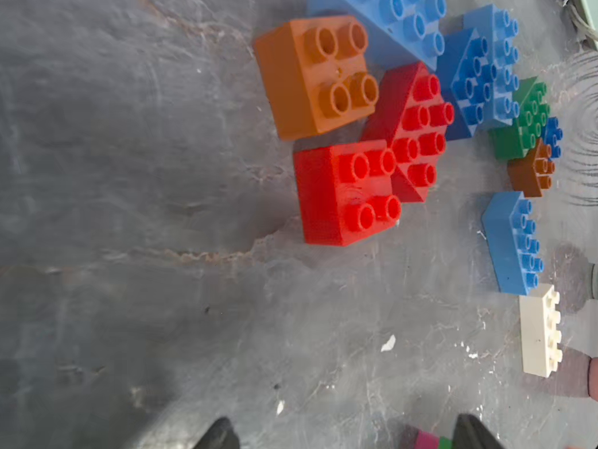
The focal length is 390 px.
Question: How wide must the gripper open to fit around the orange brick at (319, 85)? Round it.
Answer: 4 centimetres

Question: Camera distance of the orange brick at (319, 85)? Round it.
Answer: 12 centimetres

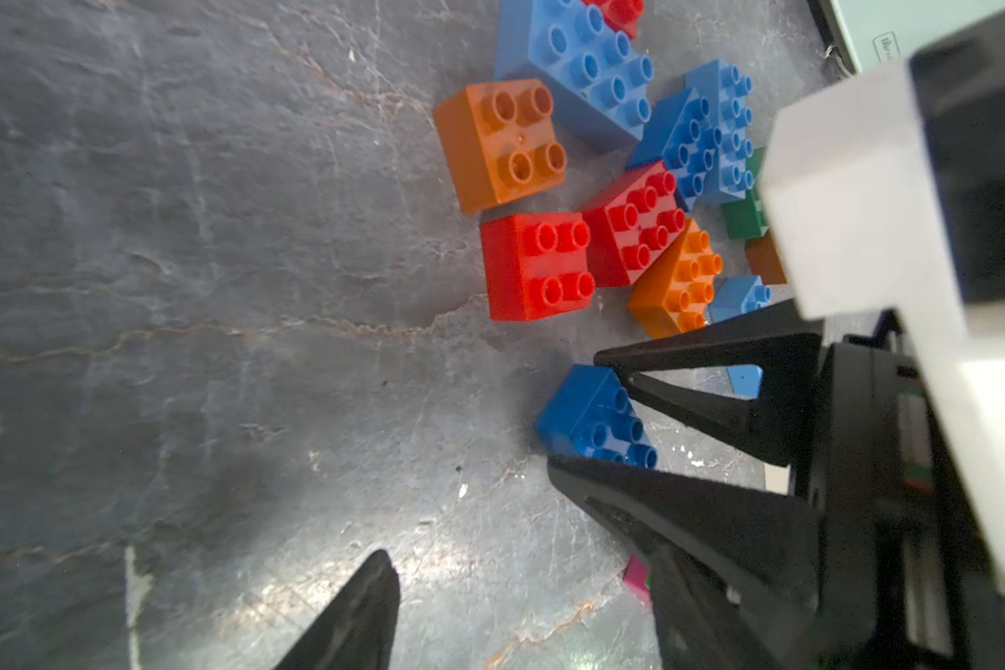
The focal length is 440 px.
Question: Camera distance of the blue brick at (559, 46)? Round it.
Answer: 14 centimetres

